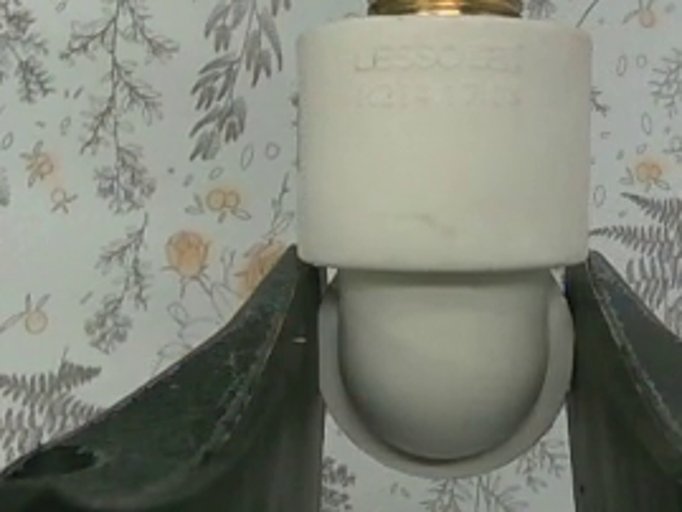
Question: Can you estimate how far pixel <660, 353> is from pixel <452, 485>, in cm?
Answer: Best guess: 38.6 centimetres.

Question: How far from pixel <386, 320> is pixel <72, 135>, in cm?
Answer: It's about 33.7 centimetres.

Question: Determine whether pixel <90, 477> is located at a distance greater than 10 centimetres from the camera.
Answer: No

